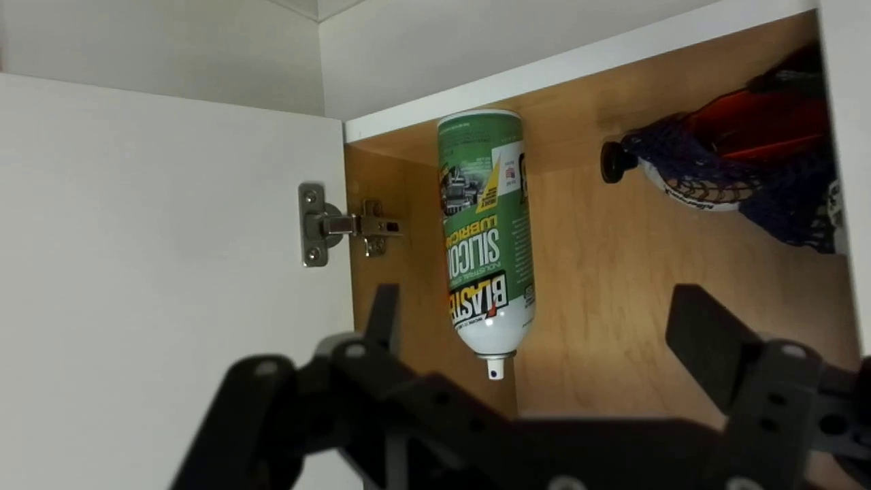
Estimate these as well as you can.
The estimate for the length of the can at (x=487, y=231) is 19 cm.
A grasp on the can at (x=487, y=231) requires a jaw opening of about 6 cm.
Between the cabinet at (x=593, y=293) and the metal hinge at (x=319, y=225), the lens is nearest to the metal hinge.
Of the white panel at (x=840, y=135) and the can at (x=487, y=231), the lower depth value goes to the white panel.
